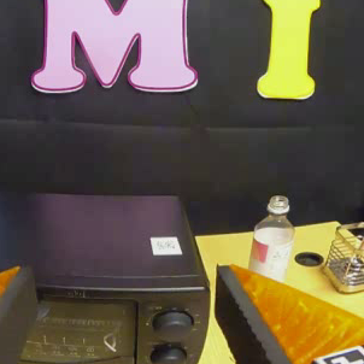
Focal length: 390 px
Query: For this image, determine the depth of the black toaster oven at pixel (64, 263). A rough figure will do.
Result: 0.35 meters
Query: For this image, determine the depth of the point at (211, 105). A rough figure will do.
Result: 0.86 meters
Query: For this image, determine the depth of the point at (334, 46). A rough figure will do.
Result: 0.89 meters
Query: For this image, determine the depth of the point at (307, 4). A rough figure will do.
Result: 0.84 meters
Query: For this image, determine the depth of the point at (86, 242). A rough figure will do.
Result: 0.39 meters
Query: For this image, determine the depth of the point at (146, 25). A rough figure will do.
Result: 0.76 meters
